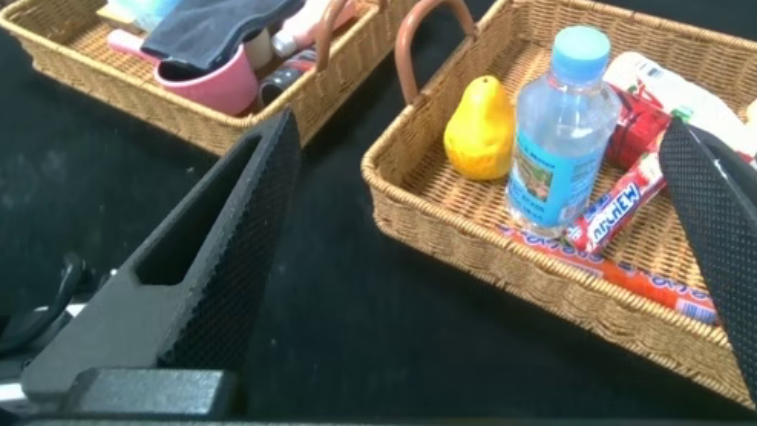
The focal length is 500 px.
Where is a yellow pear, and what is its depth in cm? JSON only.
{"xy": [478, 137], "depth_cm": 41.0}
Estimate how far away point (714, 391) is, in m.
0.327
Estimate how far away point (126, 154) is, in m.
0.500
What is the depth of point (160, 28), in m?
0.492
